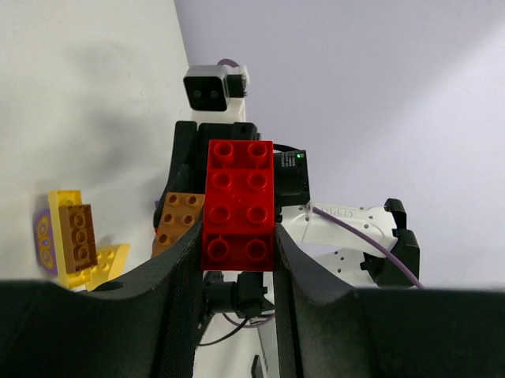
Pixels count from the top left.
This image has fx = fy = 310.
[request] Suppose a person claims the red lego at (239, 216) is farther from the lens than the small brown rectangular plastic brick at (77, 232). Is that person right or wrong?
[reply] Wrong.
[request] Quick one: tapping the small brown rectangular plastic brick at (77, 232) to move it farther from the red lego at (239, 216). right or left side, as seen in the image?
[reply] Right.
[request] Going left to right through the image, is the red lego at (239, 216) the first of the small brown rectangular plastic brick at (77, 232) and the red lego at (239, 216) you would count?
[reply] No.
